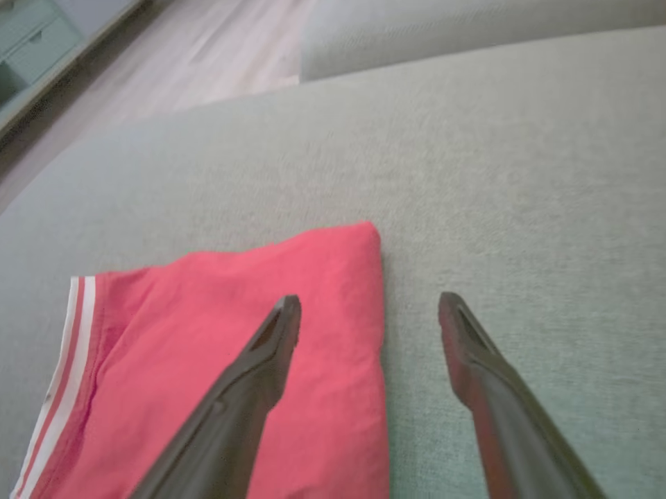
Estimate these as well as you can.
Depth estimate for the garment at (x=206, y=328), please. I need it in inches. The garment at (x=206, y=328) has a depth from the camera of 7.7 inches.
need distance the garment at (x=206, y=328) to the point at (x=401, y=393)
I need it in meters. The distance from the garment at (x=206, y=328) to the point at (x=401, y=393) is 0.113 meters.
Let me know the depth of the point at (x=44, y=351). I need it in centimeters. The estimated depth of the point at (x=44, y=351) from the camera is 28.6 centimeters.
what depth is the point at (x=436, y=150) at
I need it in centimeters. From the viewpoint of this photo, the point at (x=436, y=150) is 24.9 centimeters away.
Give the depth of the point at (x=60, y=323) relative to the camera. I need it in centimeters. The estimated depth of the point at (x=60, y=323) from the camera is 29.6 centimeters.
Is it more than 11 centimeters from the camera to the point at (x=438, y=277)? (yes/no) yes
